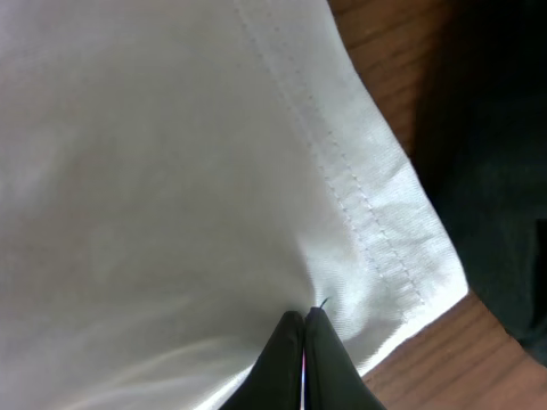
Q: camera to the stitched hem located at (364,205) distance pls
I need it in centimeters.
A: 9 cm.
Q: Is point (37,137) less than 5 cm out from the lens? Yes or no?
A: No.
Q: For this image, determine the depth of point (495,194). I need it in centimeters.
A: 8 cm.
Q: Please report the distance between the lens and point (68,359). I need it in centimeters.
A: 9 cm.
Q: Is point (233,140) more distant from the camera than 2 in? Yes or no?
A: Yes.
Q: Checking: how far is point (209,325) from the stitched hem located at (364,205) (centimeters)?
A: 5 cm.
